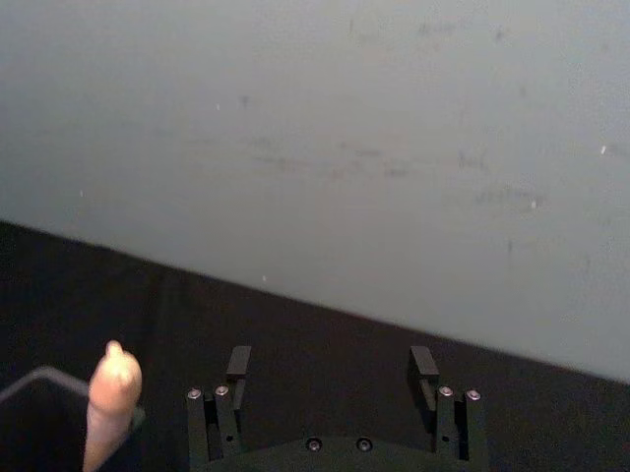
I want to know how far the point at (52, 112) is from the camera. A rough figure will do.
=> Roughly 496 mm from the viewpoint.
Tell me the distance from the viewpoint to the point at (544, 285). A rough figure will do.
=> 354 mm.
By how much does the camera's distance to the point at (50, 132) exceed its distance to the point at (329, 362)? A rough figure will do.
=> About 142 mm further away.
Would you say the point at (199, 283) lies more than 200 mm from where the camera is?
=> Yep.
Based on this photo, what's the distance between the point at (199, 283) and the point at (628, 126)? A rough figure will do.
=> My estimate is 437 mm.
